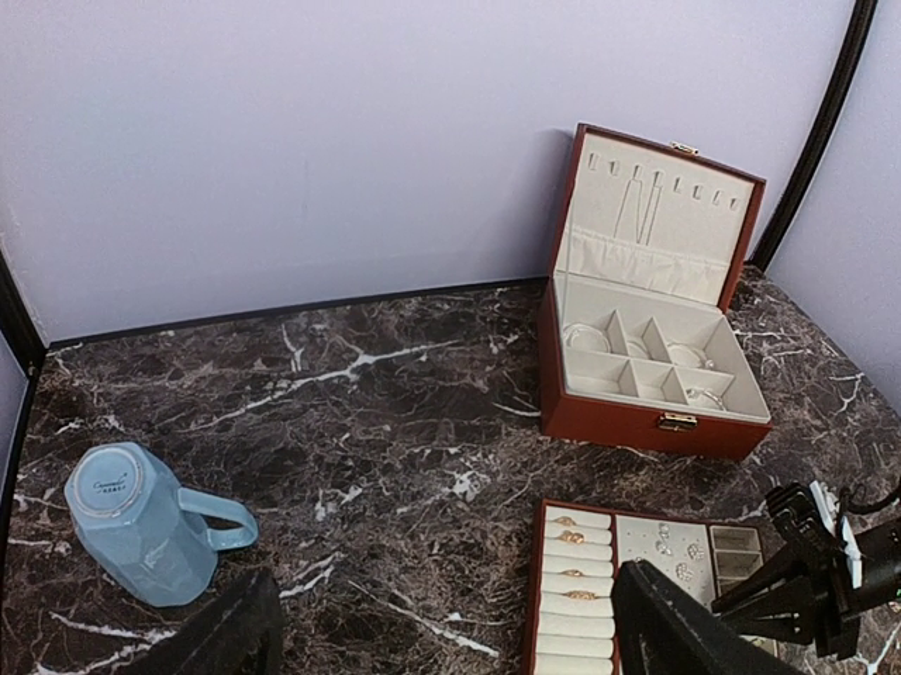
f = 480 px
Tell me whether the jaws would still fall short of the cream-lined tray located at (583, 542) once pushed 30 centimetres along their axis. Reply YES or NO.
NO.
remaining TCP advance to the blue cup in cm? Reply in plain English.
Approx. 9.3 centimetres.
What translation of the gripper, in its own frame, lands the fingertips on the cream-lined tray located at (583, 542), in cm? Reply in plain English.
Move the gripper 10.5 centimetres to the right, 18.7 centimetres down and 17.9 centimetres forward.
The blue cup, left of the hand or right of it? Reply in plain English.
Hmm, left.
